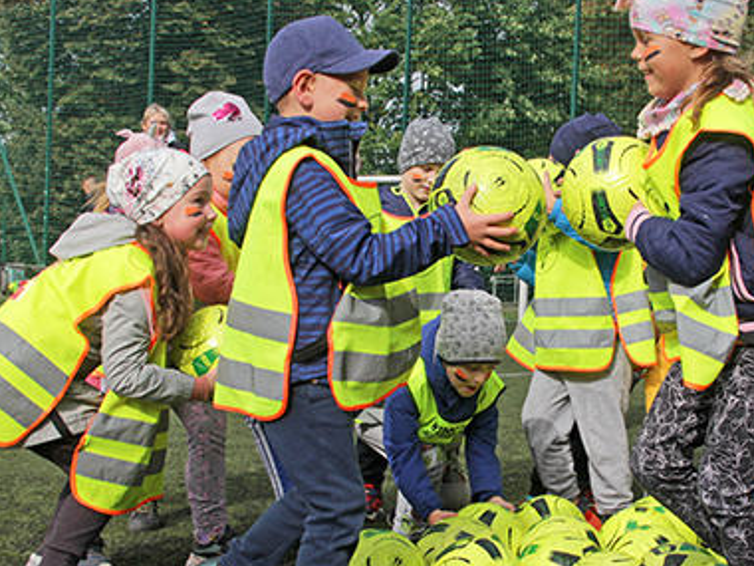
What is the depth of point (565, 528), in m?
4.01
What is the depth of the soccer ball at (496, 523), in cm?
417.2
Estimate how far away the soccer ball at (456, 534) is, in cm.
383.0
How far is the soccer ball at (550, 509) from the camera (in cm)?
443.0
